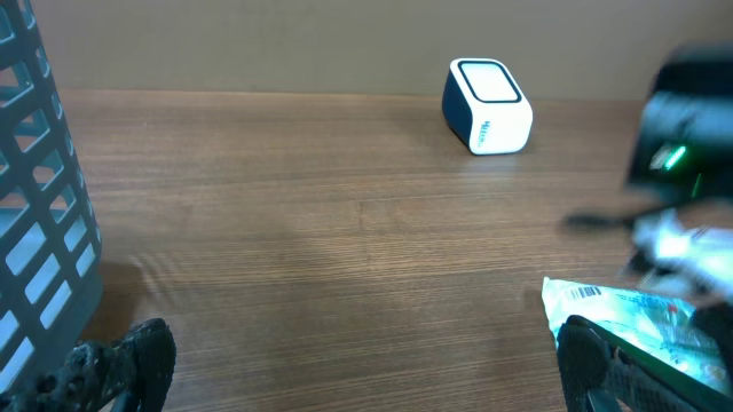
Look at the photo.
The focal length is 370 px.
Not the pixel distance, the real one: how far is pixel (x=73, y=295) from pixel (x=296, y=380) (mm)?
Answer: 141mm
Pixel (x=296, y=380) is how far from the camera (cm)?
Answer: 23.7cm
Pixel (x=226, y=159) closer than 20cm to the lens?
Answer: no
